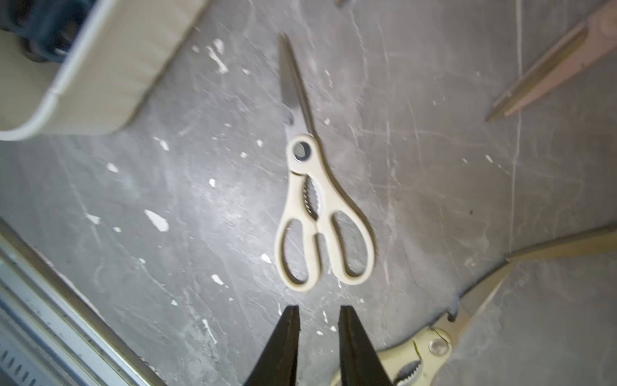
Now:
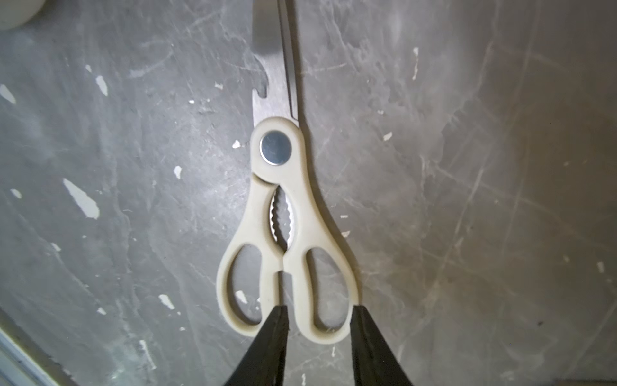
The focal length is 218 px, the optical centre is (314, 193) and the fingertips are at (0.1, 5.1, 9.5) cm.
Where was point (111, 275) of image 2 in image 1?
[178, 270]
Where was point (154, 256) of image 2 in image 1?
[205, 246]
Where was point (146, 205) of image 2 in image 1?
[196, 210]
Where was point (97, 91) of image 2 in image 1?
[162, 149]
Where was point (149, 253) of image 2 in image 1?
[202, 244]
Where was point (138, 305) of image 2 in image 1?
[198, 289]
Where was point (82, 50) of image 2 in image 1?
[152, 129]
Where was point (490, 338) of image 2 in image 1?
[443, 235]
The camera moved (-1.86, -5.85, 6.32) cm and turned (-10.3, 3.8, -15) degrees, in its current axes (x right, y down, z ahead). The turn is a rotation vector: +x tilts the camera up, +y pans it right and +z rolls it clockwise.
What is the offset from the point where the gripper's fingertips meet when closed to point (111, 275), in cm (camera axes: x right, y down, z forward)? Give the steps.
Same point in image 1: (178, 270)
Lens distortion: small
Corrected for the turn = (178, 270) rotated by (10.3, -3.8, 15) degrees = (151, 192)
Parallax in y = 192 - 275 = -83 px
Pixels from centre = 192 - 193 = -1 px
Depth = (focal length * move down - pixels from centre * move ahead) / parallax = (218 * (-5.85) - (-1) * 6.32) / (-83) = (-1275.3 - (-6.32)) / (-83) = -1268.98 / (-83) = 15.3 cm
Right of the camera ≈ -14.4 cm
Down from the camera ≈ 5.4 cm
Offset = (right, down, depth) - fingertips = (-14.4, 5.4, 15.3) - (0.1, 5.1, 9.5) = (-14.5, 0.3, 5.8) cm
Between the fingers? no
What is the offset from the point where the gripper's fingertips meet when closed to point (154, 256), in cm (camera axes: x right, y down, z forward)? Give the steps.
Same point in image 1: (205, 246)
Lens distortion: small
Corrected for the turn = (205, 246) rotated by (10.3, -3.8, 15) degrees = (183, 175)
Parallax in y = 175 - 256 = -81 px
Pixels from centre = 175 - 193 = -18 px
Depth = (focal length * move down - pixels from centre * move ahead) / parallax = (218 * (-5.85) - (-18) * 6.32) / (-81) = (-1275.3 - (-113.76)) / (-81) = -1161.54 / (-81) = 14.3 cm
Right of the camera ≈ -10.6 cm
Down from the camera ≈ 3.9 cm
Offset = (right, down, depth) - fingertips = (-10.6, 3.9, 14.3) - (0.1, 5.1, 9.5) = (-10.7, -1.2, 4.8) cm
Between the fingers? no
